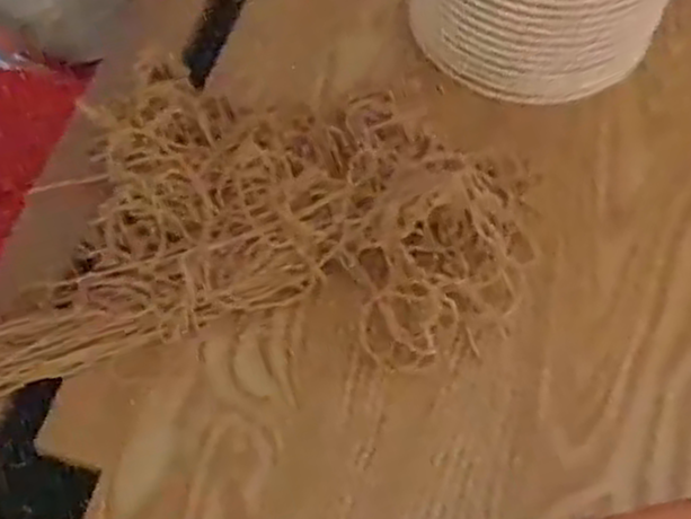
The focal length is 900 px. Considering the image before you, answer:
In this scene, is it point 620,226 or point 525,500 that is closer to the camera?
point 525,500

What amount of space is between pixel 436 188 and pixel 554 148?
9.7 cm

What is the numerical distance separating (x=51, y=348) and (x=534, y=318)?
26.7 centimetres

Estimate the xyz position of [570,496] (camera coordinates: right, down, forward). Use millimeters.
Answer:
(112, 118, 452)

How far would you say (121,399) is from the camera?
0.47 m

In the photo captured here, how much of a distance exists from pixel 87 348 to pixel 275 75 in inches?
8.83

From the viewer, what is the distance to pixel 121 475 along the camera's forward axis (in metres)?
0.46

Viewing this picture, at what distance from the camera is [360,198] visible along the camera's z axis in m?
0.50

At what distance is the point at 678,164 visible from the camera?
0.56 metres

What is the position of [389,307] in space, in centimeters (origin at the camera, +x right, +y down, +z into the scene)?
(2.4, 2.6, 49.3)

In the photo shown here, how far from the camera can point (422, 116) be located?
0.55 metres

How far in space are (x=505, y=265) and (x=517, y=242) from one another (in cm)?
1.9

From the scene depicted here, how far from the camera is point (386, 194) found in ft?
1.66

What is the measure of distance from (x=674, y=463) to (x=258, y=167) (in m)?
0.27

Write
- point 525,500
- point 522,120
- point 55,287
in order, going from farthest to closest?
point 522,120 → point 55,287 → point 525,500

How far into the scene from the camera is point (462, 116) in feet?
1.82

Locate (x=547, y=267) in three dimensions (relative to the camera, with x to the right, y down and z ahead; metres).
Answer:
(0.116, 0.005, 0.520)

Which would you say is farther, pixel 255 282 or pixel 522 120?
pixel 522 120

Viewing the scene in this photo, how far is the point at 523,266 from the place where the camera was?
0.51 m

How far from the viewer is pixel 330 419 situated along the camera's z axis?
1.555 feet

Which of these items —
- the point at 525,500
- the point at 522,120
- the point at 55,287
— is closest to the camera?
the point at 525,500

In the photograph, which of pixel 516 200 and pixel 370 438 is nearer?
pixel 370 438
